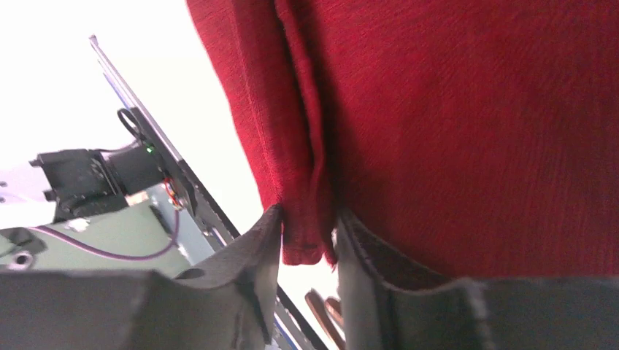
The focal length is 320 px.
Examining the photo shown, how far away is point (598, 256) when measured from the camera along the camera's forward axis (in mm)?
78

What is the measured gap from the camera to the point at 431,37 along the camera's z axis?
84 mm

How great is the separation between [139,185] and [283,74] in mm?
397

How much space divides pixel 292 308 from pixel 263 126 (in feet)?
0.768

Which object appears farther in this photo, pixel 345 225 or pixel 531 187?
pixel 345 225

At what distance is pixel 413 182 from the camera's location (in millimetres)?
109

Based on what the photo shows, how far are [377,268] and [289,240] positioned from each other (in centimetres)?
6.4

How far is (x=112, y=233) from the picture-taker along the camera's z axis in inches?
33.96

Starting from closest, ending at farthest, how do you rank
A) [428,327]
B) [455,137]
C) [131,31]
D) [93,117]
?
[428,327], [455,137], [131,31], [93,117]

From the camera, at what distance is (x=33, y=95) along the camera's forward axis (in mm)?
579

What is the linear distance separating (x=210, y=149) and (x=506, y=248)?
0.823ft

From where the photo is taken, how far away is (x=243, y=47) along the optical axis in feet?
0.386

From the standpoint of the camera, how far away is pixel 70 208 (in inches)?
14.88

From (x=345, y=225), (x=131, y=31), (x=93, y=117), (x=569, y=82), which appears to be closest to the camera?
(x=569, y=82)

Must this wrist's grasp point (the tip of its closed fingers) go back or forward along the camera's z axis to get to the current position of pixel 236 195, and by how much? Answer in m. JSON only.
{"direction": "forward", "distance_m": 0.134}

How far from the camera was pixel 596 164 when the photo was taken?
0.071 m

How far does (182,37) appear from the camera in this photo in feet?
0.745

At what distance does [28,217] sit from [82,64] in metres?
0.379

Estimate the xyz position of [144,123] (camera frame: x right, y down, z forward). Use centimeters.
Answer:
(-24.9, -7.6, 46.3)

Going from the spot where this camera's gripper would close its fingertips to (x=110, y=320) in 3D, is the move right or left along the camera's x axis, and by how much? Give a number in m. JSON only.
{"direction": "left", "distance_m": 0.018}

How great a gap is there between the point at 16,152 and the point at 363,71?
79.9cm

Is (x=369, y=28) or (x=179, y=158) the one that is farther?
(x=179, y=158)

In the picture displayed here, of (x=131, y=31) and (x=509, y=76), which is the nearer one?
(x=509, y=76)

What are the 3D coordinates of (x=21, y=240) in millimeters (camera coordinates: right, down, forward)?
(-728, 163, 781)

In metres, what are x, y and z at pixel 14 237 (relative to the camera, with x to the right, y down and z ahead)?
(-0.736, 0.154, 0.771)

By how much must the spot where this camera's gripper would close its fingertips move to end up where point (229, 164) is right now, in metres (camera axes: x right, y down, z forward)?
(-0.068, -0.026, 0.116)

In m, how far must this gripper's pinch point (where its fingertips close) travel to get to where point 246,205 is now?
0.139
